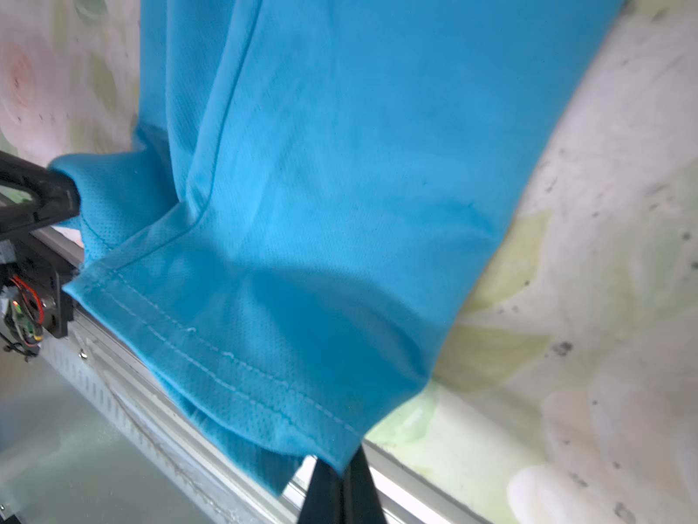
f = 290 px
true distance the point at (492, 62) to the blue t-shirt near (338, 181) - 6.0 centimetres
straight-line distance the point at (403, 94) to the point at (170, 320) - 11.3 centimetres
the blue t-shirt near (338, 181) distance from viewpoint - 11.4 centimetres
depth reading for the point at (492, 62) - 9.6 centimetres
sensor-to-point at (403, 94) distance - 10.4 centimetres
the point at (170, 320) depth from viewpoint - 10.6 centimetres
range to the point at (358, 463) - 7.3 centimetres
